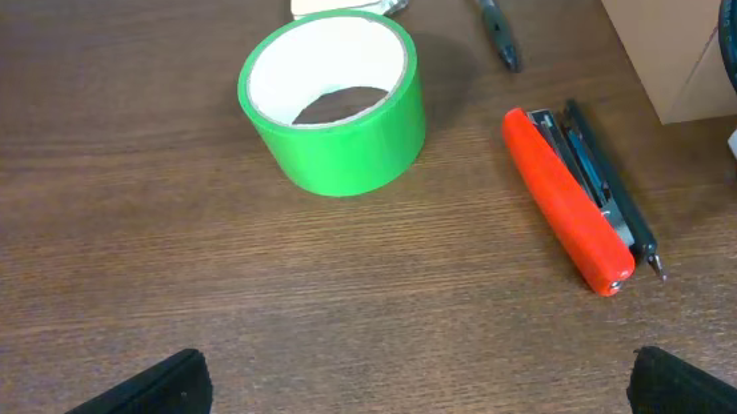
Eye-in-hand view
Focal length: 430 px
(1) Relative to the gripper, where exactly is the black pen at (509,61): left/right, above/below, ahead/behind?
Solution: right by 51 mm / up by 42 mm / forward by 208 mm
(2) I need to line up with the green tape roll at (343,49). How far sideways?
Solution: left by 48 mm
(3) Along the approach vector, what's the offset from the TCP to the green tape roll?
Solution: 193 mm
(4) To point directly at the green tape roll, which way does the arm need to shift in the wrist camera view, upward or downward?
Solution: up
